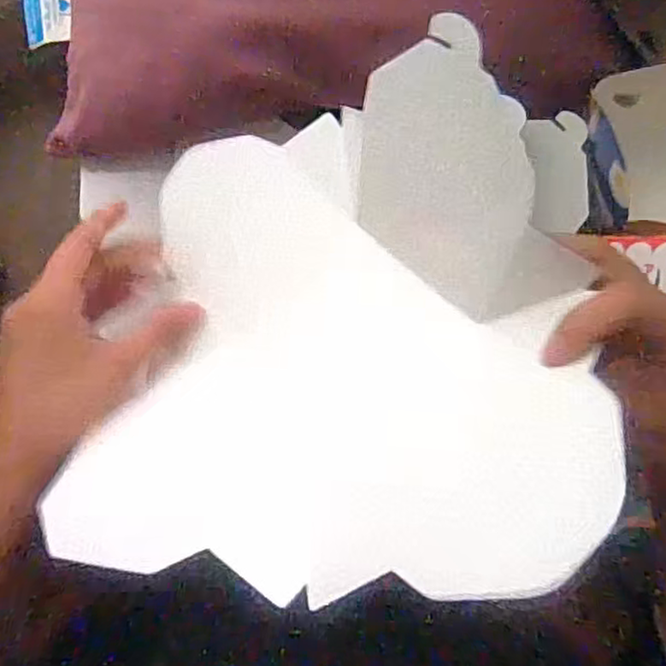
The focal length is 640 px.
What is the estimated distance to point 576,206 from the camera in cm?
41.8

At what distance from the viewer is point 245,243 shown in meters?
0.361

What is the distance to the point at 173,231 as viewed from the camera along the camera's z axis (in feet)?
1.224

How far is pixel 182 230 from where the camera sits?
1.215 feet

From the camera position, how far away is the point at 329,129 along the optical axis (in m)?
0.336

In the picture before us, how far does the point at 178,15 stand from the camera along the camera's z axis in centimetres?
35.8

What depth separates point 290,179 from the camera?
0.349 metres

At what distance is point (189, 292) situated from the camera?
14.60 inches
